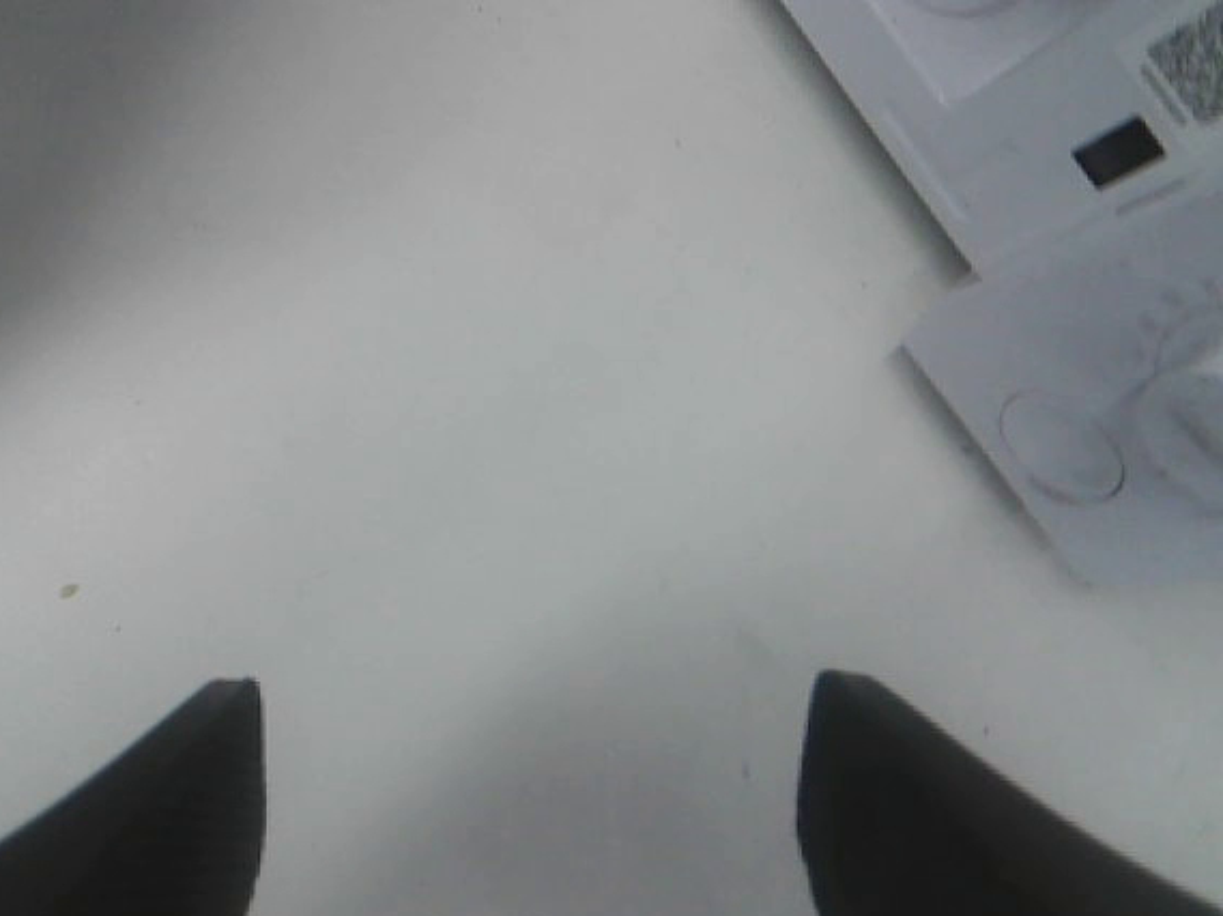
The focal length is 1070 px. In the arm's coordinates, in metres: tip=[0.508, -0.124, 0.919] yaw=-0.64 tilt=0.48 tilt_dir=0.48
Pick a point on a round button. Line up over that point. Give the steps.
Round button: pixel (1062, 450)
Spot straight below the gripper: (375, 629)
Gap right in the image ~ 0.177 m
Gap up in the image ~ 0.049 m
Image right, in the arm's axes = (cos(yaw), sin(yaw)) = (cos(-0.64), sin(-0.64)) = (0.802, -0.597)
Image up, in the arm's axes = (-sin(yaw), cos(yaw)) = (0.597, 0.802)
Move = gap right * image right + gap up * image up = 0.177 * (0.802, -0.597) + 0.049 * (0.597, 0.802) = (0.171, -0.066) m
Goal = tip + move = (0.508, -0.124) + (0.171, -0.066) = (0.679, -0.190) m
Length of the move = sqrt(0.171**2 + (-0.066)**2) = 0.183 m
Already lined up (within 0.02 m)? 0.183 >= 0.02, so no
